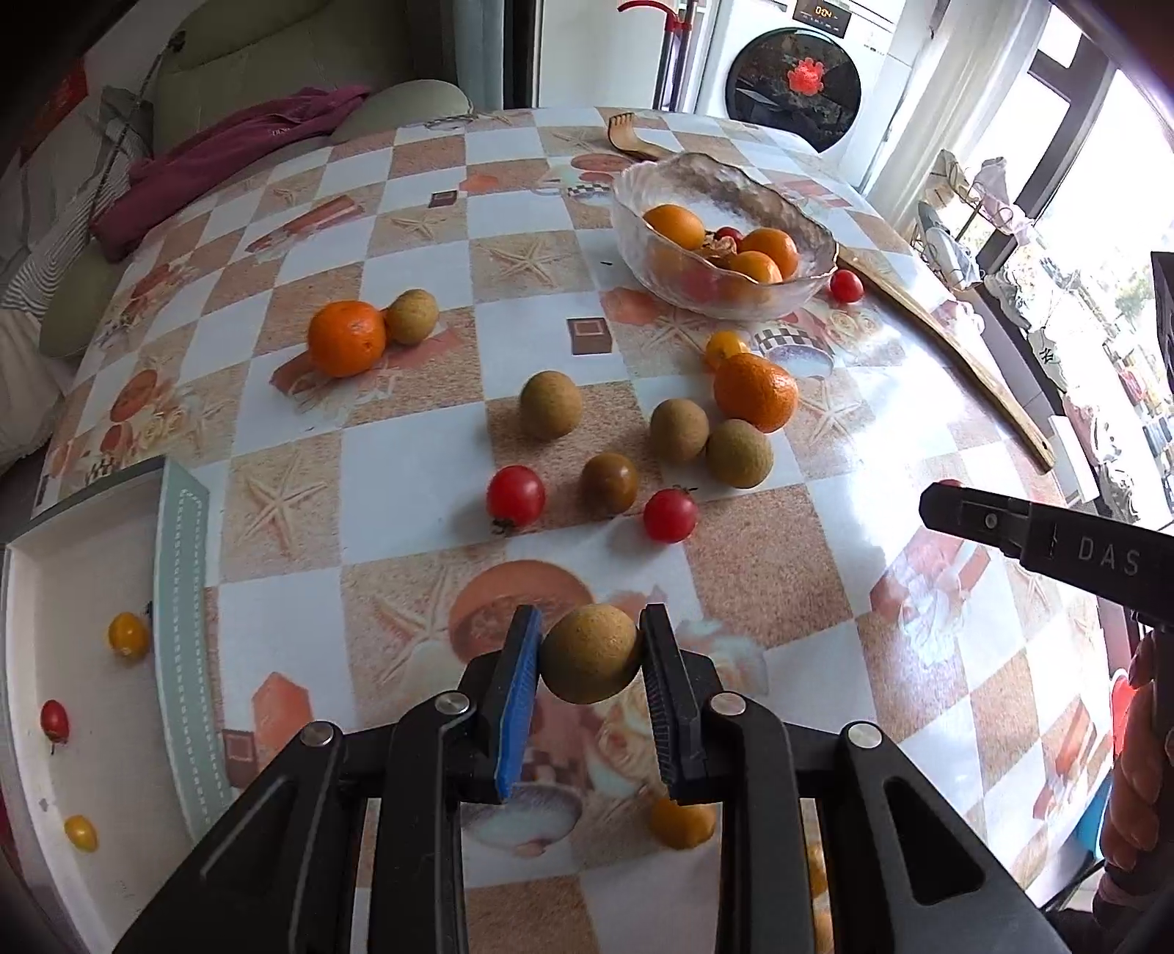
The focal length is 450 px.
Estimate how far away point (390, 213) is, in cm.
25.0
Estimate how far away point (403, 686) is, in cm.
14.1
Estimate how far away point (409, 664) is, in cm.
14.4
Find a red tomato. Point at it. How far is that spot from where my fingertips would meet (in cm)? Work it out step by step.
Where the fingertips would meet: pixel (590, 618), depth ≈ 13.1 cm
Red tomato: pixel (670, 511), depth ≈ 16.0 cm
Ahead = object depth - fingertip depth = 16.0 - 13.1 = 2.9 cm
Right of the fingertips ≈ 2.8 cm
Down from the fingertips ≈ -3.1 cm
Total distance = √(ahead² + right² + down²) = √(2.9² + 2.8² + (-3.1)²) = 5.1 cm
